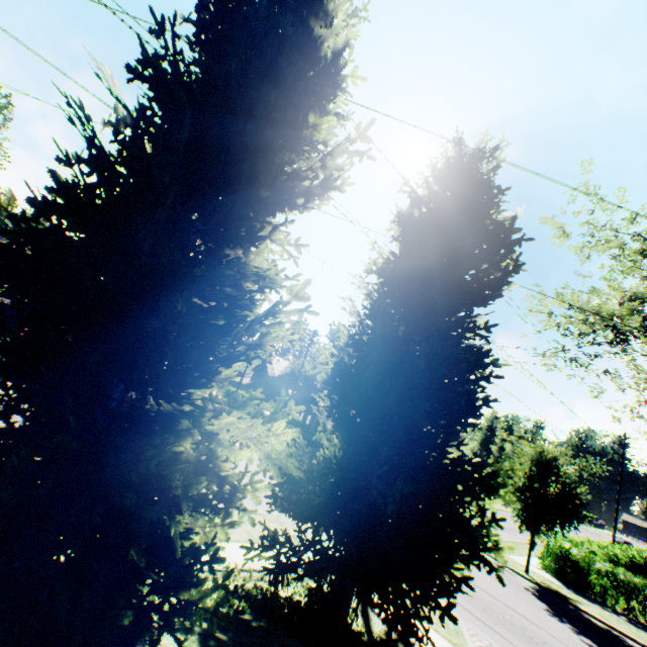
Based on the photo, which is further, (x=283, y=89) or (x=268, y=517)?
(x=268, y=517)

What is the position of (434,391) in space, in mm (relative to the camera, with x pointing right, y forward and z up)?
(2488, 7270, -1533)

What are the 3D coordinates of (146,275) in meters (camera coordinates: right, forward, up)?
(-2.24, 4.08, 0.61)

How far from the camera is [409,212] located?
7.58 meters

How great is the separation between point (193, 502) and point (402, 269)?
5893 mm

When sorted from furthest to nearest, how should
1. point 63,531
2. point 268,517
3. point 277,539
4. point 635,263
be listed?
1. point 635,263
2. point 268,517
3. point 277,539
4. point 63,531

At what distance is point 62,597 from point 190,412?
74.6 inches

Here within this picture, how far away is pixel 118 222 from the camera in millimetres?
3877

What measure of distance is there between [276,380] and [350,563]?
5966cm

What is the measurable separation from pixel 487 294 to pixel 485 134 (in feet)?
14.5

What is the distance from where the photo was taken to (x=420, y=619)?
4918 mm

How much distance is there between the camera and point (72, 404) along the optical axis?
2688mm

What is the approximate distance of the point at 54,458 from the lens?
3.22 metres

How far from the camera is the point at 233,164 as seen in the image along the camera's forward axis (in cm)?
439

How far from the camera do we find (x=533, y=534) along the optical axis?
623 inches

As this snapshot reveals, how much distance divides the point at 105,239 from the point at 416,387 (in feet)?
20.2

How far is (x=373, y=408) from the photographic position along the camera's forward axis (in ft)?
21.8

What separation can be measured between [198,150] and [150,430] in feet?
12.4

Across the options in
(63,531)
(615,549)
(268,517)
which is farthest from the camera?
(615,549)

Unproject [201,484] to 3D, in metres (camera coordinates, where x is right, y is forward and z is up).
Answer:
(-0.98, 2.60, -1.30)

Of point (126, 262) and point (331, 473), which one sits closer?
point (126, 262)

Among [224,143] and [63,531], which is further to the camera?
[224,143]

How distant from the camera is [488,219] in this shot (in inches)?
324
